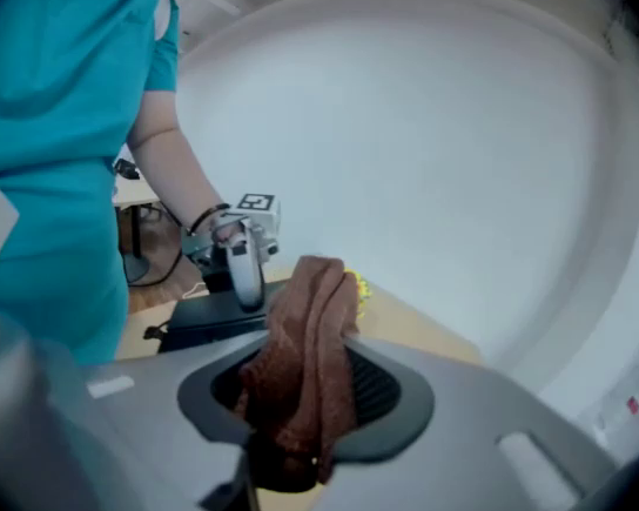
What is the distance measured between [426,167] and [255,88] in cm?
134.0

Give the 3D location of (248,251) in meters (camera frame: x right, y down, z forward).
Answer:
(-0.086, -0.004, 0.205)

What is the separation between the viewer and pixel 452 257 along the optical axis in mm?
719

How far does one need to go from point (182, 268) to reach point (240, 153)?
3.781 ft

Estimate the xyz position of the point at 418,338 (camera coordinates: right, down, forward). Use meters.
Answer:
(0.392, 0.326, 0.624)

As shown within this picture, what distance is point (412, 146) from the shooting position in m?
0.69

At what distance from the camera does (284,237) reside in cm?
113.6

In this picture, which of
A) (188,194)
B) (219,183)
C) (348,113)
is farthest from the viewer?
(219,183)

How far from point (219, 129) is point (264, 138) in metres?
0.65

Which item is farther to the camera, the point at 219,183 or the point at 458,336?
the point at 219,183

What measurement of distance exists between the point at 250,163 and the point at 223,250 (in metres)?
1.19

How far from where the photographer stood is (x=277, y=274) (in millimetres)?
686

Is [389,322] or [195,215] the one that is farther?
[389,322]

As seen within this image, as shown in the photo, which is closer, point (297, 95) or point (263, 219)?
point (263, 219)

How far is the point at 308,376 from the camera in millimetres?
83

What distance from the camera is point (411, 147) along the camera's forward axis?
0.70 meters

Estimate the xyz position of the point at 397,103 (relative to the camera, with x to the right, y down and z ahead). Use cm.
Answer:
(39.0, -71.9, 66.3)

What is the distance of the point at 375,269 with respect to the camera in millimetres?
898

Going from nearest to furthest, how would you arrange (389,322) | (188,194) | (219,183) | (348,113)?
(188,194) → (389,322) → (348,113) → (219,183)

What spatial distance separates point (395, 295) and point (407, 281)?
9.5 cm

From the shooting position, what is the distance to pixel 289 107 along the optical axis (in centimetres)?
91.9

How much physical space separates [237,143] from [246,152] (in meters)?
0.14

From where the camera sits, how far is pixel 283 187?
1.06 metres
